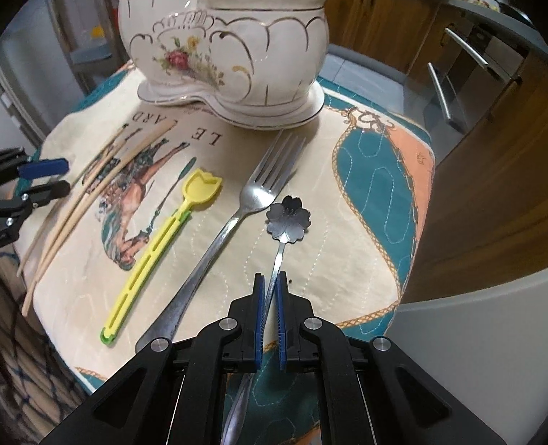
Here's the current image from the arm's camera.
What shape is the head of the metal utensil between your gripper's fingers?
Flower-shaped, with a scalloped edge

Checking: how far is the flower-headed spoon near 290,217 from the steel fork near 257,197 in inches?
I get 1.0 in.

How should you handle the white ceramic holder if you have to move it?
Gently, keeping it upright, as it could break

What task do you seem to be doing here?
Picking up or placing utensils

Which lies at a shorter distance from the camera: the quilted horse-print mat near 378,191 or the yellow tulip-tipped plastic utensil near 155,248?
It's the yellow tulip-tipped plastic utensil.

